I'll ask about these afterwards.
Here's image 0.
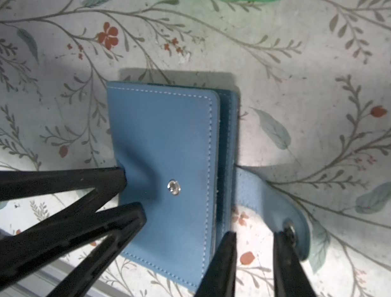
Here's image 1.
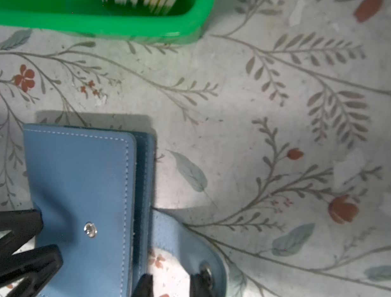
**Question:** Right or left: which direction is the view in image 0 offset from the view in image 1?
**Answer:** Left.

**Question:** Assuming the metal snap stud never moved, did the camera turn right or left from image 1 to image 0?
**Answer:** Left.

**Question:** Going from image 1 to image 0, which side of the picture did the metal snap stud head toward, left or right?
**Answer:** Right.

